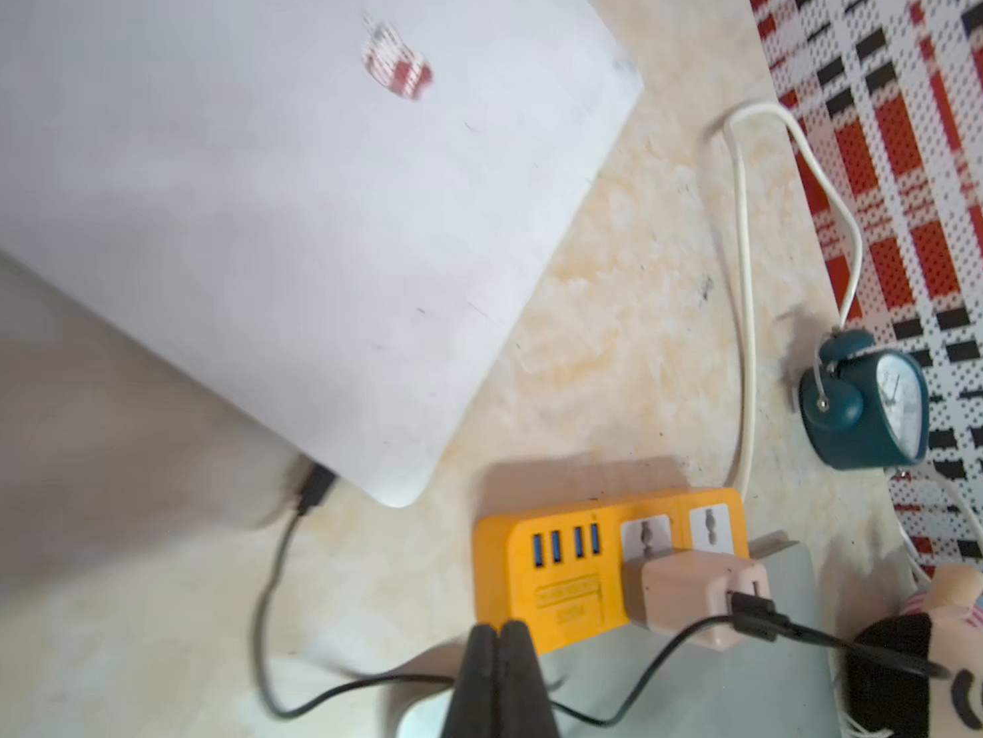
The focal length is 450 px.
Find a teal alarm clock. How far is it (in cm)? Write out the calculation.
Pixel: (864, 393)
Opposite edges: (859, 329), (867, 467)
Apparent span = sqrt((867 - 859)**2 + (467 - 329)**2) = 138 px
True span ~ 9.8 cm
Distance = focal length * true span / apparent span = 450 * 9.8 / 138 = 32.0 cm
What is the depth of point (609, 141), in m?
0.269
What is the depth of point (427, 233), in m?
0.196
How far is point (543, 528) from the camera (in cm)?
18.7
